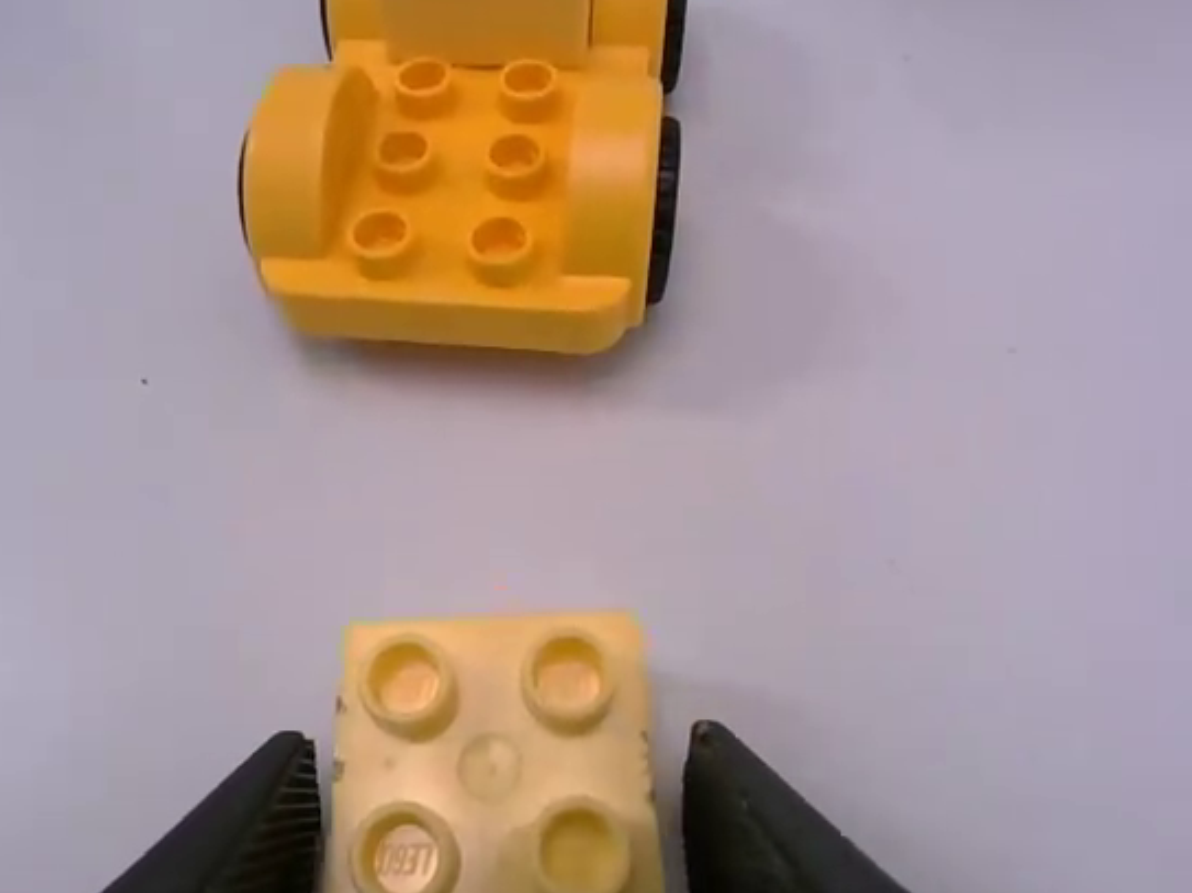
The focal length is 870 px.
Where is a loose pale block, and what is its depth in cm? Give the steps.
Pixel: (490, 790)
Edges: (332, 794), (653, 794)
Size in the image = 653 - 332 = 321 px
Real size ≈ 3.1 cm
Depth = focal length × real size / size in the image = 870 × 3.1 / 321 = 8.4 cm
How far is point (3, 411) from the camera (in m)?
0.14
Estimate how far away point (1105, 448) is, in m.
0.12
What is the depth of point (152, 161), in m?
0.16
